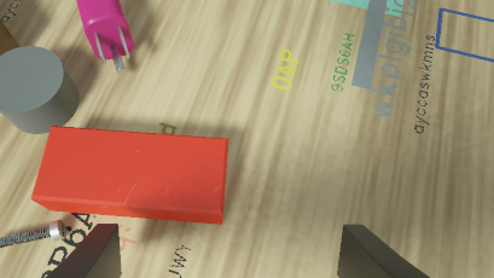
On which side, left or right, of the fingers is the block located at (133, 174)? Answer in JSON.
Answer: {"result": "left"}
Does reaching the plug mean moving the hand left or right? Answer in JSON.
Answer: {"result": "left"}
What's the remaining forward stroke to the cylinder located at (32, 90) in mm? Answer in JSON.
Answer: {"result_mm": 52}
The bolt located at (32, 236) is on the left or the right of the end effector? Answer in JSON.
Answer: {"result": "left"}
What two moves in the plane normal to the approach direction would put the TCP in line with the cylinder located at (32, 90) in mm? Answer in JSON. Count right and down as positive.
Answer: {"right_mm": -95, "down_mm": -61}
How much more must the gripper move forward for its fingers to be level with the bolt located at (32, 236) in mm? Answer in JSON.
Answer: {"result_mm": 22}
